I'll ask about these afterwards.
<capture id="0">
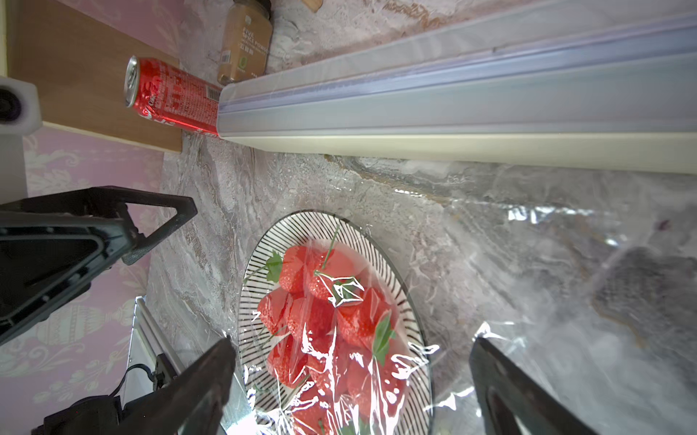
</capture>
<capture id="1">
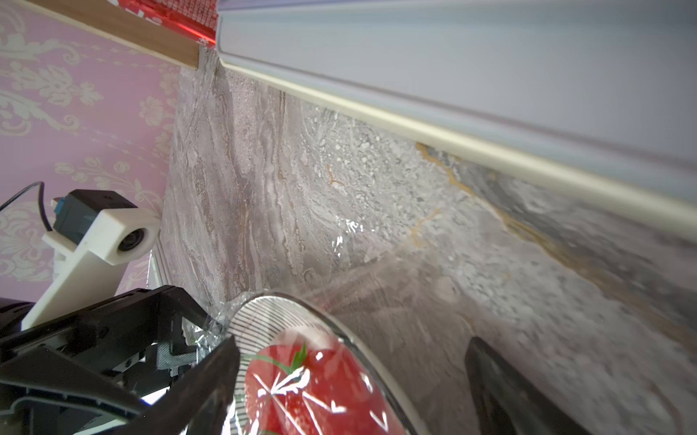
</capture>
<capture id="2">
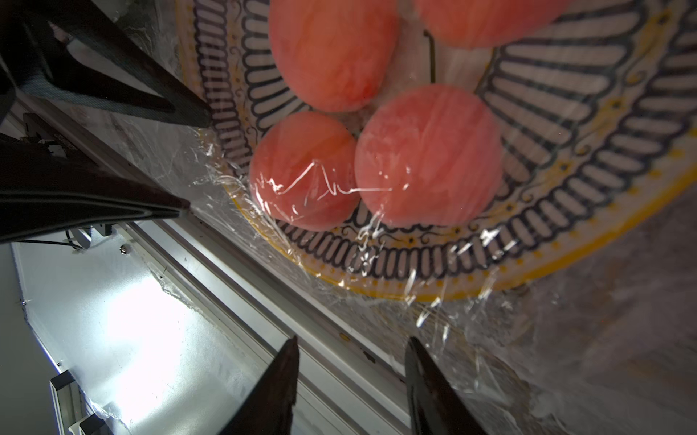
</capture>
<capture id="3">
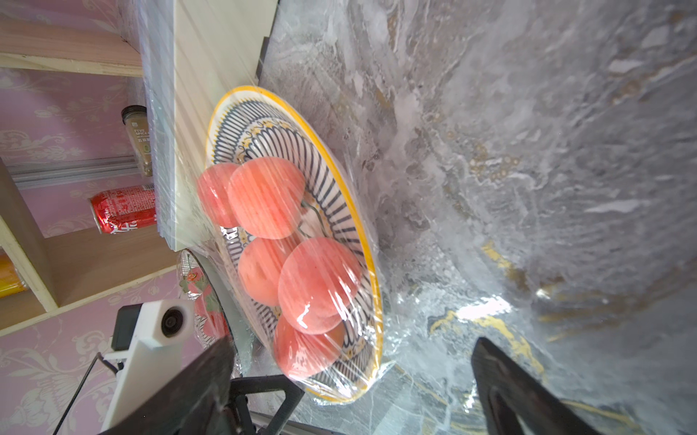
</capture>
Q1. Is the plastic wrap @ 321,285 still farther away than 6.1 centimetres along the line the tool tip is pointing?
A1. Nope

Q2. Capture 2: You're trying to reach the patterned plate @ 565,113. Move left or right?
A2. Right

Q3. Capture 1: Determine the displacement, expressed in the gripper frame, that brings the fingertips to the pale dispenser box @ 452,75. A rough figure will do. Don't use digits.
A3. Two centimetres to the right, nine centimetres up and one centimetre back

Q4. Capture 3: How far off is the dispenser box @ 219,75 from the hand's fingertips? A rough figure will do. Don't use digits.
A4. Eighteen centimetres

